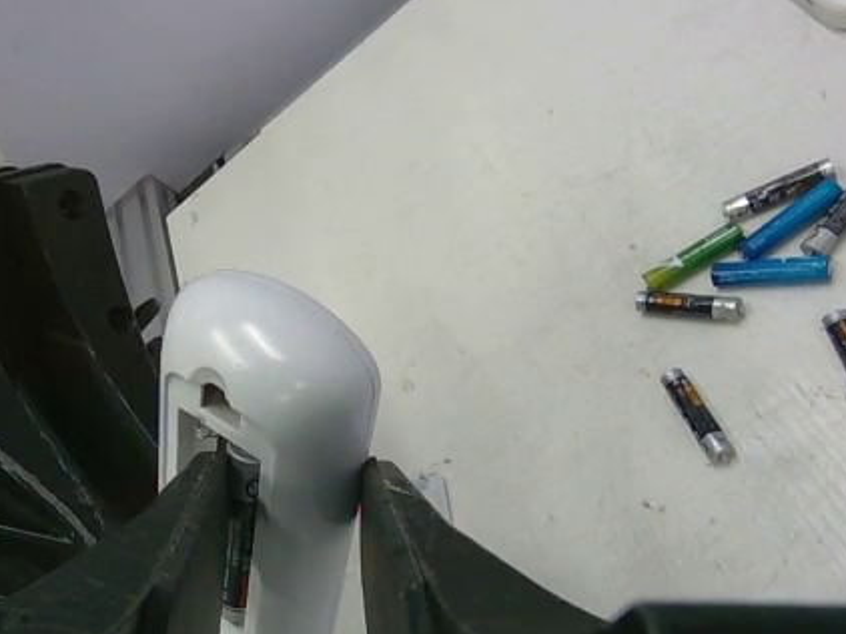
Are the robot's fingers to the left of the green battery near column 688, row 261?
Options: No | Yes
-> Yes
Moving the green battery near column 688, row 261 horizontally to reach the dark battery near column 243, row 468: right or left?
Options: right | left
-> left
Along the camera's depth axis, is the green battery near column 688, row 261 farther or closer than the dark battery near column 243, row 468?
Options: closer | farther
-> farther
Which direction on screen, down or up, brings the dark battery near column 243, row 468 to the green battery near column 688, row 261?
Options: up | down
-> up
